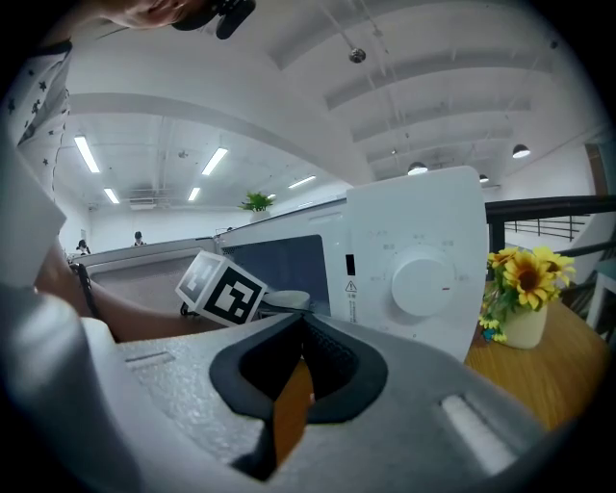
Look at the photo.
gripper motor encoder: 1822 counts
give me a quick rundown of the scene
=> A gripper is in front of a white appliance that looks like a microwave, with a dial on its front. A cube with a black-and-white marker is to the left, and a flower arrangement stands on a wooden surface to the right. Behind is a bright white room with ceiling lights, and part of a person shows at the left edge.
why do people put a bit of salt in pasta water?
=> It seasons the pasta as it cooks.
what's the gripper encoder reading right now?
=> The gripper motor encoder reads 1822 counts.
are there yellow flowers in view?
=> Yes, on the right.
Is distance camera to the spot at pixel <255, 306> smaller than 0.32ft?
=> no
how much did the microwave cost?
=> Can't tell from a photo.
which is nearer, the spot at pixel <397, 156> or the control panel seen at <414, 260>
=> I'd say the control panel seen at <414, 260>.
